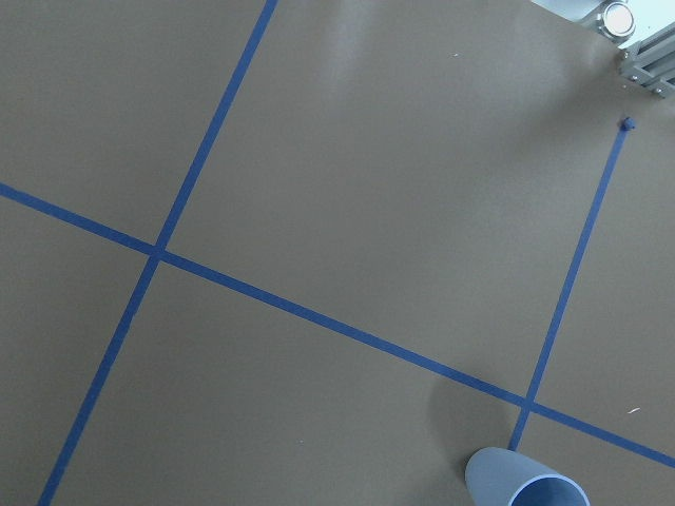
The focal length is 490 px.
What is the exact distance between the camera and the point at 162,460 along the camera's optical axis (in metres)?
0.45

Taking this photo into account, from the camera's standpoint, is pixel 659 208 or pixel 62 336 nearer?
pixel 62 336

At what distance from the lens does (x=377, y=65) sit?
19.55 inches

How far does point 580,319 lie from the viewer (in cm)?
52.2

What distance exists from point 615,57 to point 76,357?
2.076 feet

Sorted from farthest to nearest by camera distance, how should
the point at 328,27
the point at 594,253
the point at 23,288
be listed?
the point at 594,253 → the point at 328,27 → the point at 23,288

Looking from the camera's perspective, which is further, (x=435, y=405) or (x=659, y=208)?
(x=659, y=208)

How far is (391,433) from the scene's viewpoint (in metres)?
0.48

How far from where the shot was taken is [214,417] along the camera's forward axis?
17.97 inches

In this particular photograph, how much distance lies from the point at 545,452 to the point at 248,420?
30.8 cm

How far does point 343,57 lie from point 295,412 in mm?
352

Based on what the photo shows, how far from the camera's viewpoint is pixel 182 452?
1.478ft

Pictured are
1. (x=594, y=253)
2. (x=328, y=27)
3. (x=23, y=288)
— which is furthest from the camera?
(x=594, y=253)

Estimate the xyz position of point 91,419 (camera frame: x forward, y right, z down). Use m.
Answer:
(0.439, -0.221, 0.146)

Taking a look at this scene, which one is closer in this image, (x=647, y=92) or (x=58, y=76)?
(x=58, y=76)

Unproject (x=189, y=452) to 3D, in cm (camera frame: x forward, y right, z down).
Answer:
(45.2, -13.7, 18.1)

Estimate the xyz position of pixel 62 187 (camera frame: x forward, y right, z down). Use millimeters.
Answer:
(443, -249, -62)

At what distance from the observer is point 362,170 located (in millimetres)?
490

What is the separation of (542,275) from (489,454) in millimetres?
190

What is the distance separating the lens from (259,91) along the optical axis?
0.48 metres

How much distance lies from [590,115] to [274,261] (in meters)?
0.38

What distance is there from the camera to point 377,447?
1.576 ft

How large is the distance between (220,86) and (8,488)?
40.8 cm
